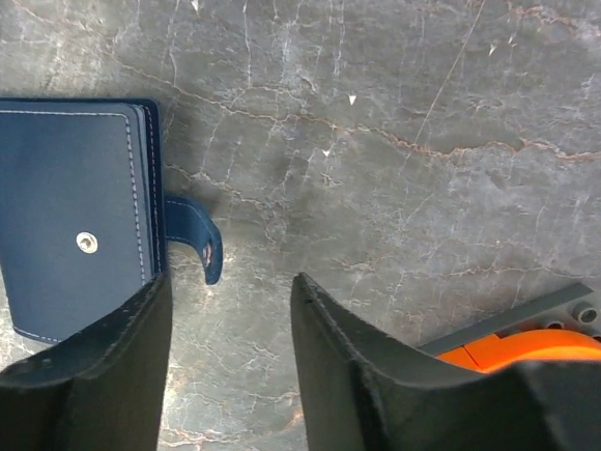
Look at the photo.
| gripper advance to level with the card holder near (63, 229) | 2.8cm |
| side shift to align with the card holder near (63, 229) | left: 6.5cm |
